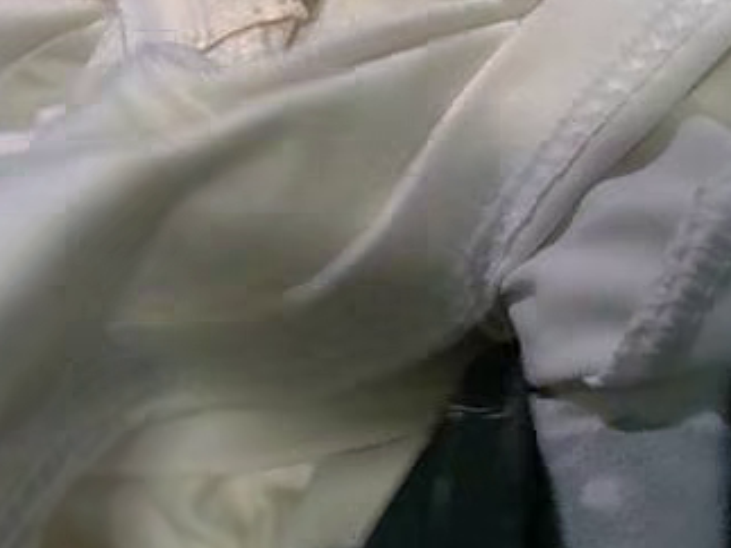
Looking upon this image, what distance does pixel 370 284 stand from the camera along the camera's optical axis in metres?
0.087

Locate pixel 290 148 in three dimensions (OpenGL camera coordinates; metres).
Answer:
(-0.007, 0.012, -0.087)

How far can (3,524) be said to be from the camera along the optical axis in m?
0.098

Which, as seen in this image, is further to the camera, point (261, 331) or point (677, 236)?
point (261, 331)

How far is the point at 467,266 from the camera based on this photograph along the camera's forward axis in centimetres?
8.5

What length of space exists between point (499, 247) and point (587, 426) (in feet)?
0.059

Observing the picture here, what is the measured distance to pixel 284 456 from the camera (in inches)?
4.08

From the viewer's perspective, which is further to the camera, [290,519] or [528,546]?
[290,519]

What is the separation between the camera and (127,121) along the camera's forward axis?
87mm

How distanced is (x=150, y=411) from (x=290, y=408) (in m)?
0.015

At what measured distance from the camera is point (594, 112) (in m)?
0.079

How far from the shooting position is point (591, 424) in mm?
76

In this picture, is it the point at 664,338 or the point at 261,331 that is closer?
the point at 664,338

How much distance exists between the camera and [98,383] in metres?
0.101

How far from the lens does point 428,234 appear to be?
86mm

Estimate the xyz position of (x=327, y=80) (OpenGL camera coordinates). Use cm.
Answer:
(-0.3, 1.8, -8.6)

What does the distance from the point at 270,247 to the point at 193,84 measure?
17 mm

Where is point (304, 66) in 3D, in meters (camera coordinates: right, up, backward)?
(-0.006, 0.020, -0.092)

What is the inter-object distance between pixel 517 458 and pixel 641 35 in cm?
3.9

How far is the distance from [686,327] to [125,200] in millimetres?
50

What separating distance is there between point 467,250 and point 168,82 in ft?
0.105
